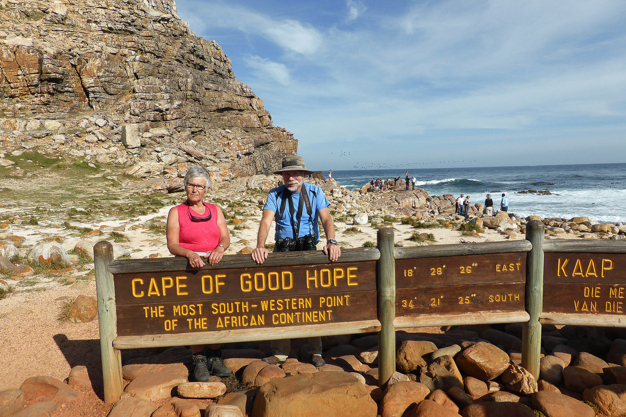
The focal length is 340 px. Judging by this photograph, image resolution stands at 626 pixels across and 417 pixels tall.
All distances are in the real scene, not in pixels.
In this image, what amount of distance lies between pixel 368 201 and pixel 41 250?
30061 millimetres

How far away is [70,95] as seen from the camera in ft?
121

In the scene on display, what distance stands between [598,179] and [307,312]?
92.0 meters

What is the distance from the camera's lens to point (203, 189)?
12.6ft

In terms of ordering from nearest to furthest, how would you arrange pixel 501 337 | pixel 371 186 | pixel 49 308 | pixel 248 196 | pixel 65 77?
pixel 501 337, pixel 49 308, pixel 248 196, pixel 65 77, pixel 371 186

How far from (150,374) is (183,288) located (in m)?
1.25

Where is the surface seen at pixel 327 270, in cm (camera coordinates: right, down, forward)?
(15, 64, 351)

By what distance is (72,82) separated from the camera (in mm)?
36887

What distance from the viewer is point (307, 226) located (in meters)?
4.21

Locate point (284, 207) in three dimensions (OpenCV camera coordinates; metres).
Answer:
(-0.34, -0.02, 4.17)

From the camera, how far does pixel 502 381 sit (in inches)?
152

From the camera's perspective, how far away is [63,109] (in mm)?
36389

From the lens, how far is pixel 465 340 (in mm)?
4794

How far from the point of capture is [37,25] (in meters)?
38.7

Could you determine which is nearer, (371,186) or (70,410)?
(70,410)

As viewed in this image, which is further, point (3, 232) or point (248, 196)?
point (248, 196)

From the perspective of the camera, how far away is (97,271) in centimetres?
329

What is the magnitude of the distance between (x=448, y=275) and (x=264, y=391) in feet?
7.11

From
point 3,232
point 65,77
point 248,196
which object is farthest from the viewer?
point 65,77

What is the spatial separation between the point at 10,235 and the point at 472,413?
1313cm

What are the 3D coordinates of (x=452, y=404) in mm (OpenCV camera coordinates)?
(1367, 1917, 3338)

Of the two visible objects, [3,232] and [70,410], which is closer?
[70,410]

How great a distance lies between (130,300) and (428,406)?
10.0ft
